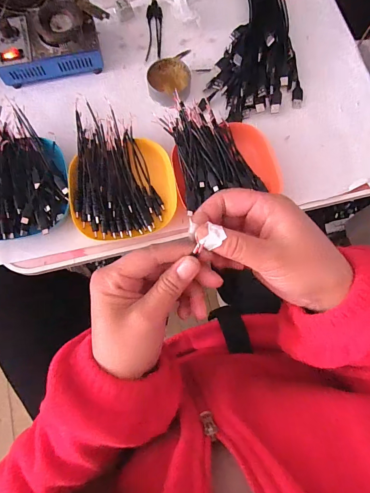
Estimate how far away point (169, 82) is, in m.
0.460
